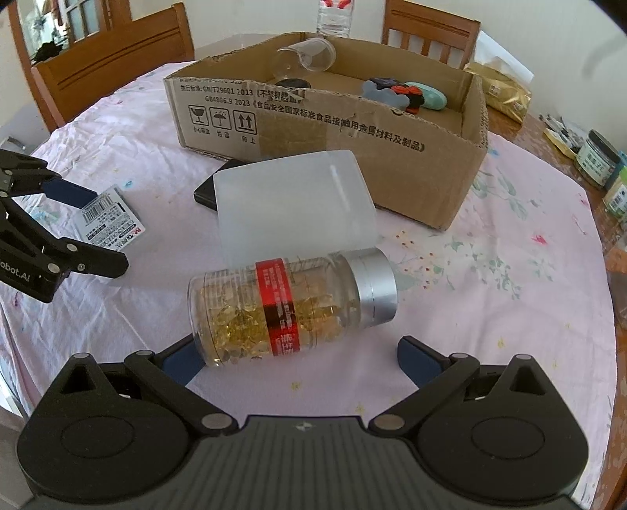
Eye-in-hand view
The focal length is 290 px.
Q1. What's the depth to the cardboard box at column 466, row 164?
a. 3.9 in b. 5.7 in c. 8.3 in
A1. b

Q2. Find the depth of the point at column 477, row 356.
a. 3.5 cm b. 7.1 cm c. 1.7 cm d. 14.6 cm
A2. d

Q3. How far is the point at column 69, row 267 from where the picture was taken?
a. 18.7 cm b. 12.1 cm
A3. b

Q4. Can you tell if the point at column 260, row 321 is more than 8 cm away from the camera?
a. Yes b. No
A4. a

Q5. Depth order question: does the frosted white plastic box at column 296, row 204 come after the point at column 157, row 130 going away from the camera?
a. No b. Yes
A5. a

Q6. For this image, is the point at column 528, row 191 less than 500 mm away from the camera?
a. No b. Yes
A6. b

